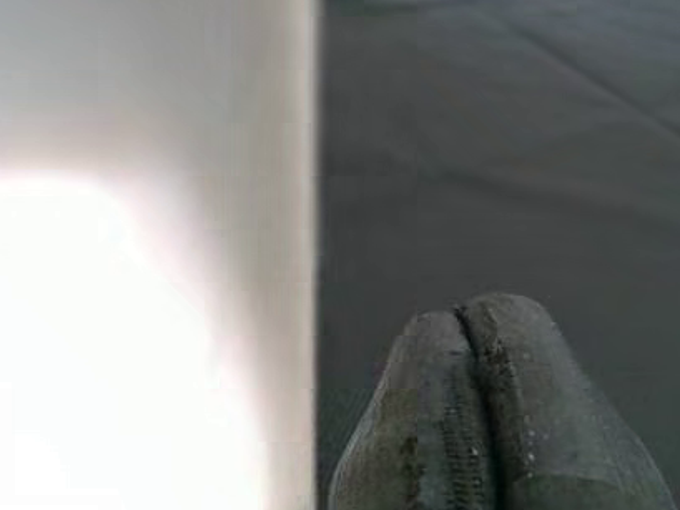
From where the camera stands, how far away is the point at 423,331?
0.081m

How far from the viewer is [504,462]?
0.209ft

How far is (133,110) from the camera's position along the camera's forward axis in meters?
0.080

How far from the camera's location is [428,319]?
0.084 metres

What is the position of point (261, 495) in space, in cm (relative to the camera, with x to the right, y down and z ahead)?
(-0.7, 2.3, 6.7)

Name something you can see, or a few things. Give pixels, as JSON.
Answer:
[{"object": "white leg", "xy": [102, 240]}]

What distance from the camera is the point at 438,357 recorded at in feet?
0.247

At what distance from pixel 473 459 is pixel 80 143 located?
5.5cm

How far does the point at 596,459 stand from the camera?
0.201ft

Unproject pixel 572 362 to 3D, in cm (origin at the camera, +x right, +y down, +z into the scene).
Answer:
(2.7, 1.2, 7.4)

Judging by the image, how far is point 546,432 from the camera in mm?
64

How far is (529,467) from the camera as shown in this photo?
0.201ft
